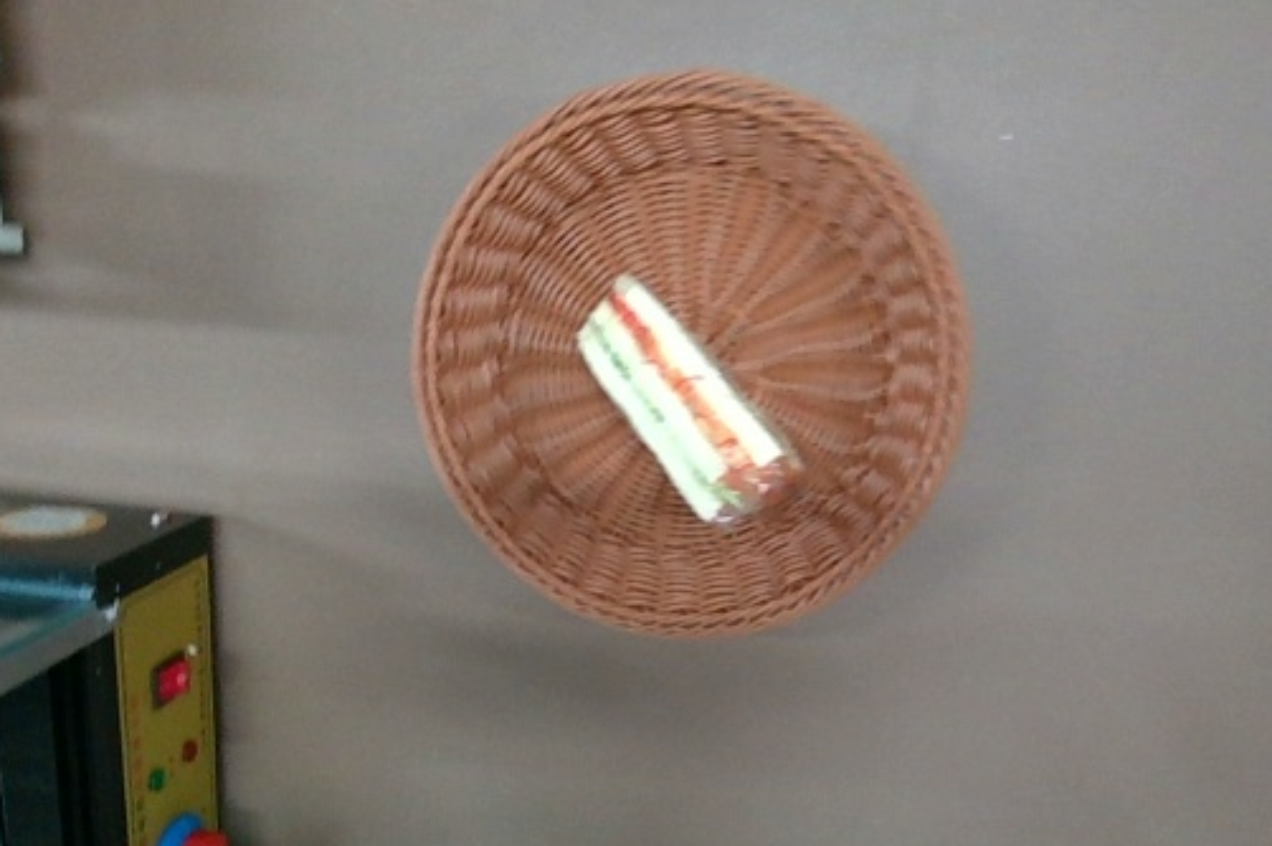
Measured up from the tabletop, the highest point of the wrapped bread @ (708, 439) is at 0.13 metres.
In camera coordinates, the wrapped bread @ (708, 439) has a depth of 0.47 metres.
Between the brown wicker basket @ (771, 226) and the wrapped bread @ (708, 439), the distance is 0.14 metres.
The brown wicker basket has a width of 0.29 metres.
